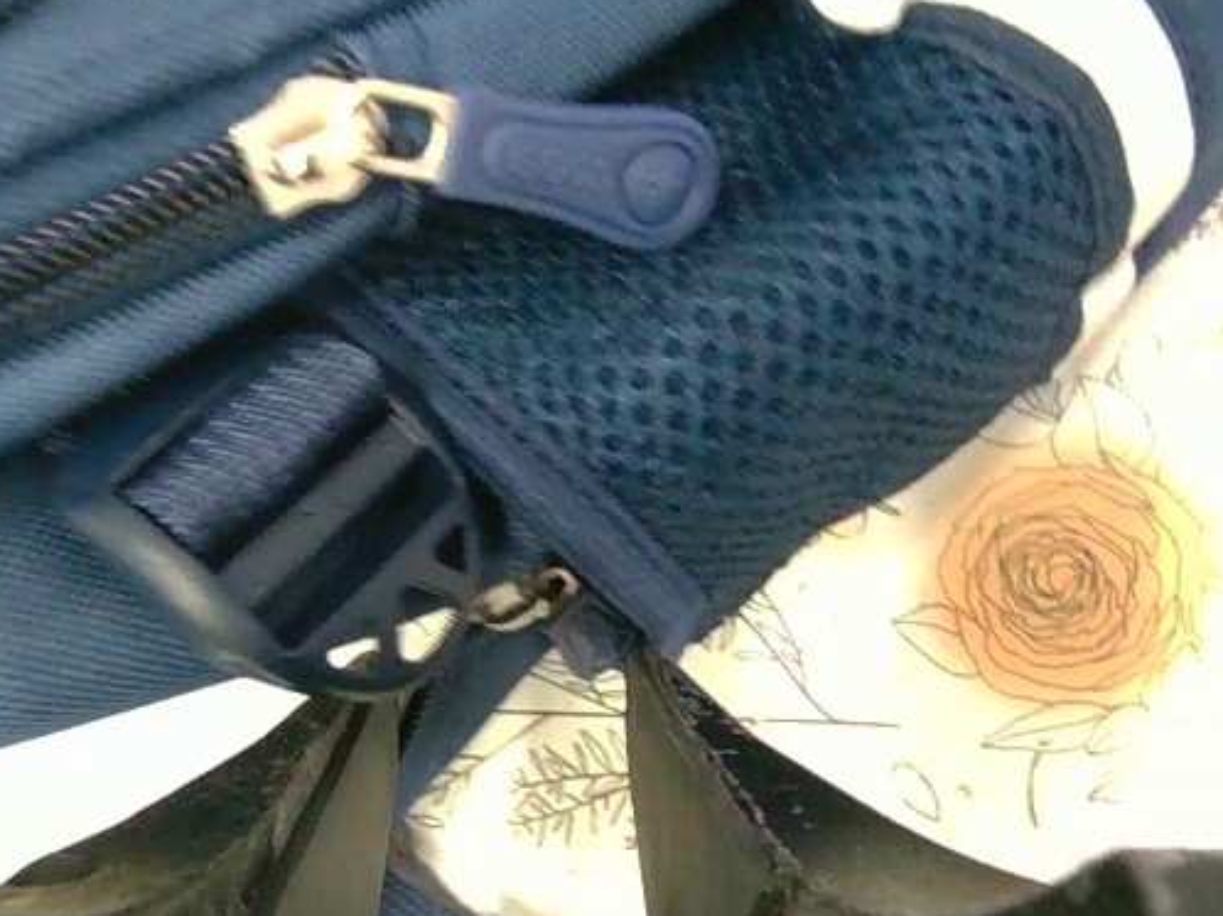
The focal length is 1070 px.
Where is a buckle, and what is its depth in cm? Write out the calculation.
Pixel: (325, 602)
Opposite edges: (178, 630), (411, 397)
Size in the image = √((411 − 178)² + (630 − 397)²) = 330 px
Physical size ≈ 2.9 cm
Depth = focal length × physical size / size in the image = 1070 × 2.9 / 330 = 9.4 cm
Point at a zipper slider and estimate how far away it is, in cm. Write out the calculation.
Pixel: (607, 168)
Opposite edges: (231, 140), (717, 182)
Size in the image = √((717 − 231)² + (182 − 140)²) = 488 px
Physical size ≈ 4.5 cm
Depth = focal length × physical size / size in the image = 1070 × 4.5 / 488 = 9.9 cm
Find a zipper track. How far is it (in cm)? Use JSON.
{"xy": [168, 214], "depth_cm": 8.5}
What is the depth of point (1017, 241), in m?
0.114
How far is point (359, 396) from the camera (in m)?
0.097
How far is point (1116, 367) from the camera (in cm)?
18.1
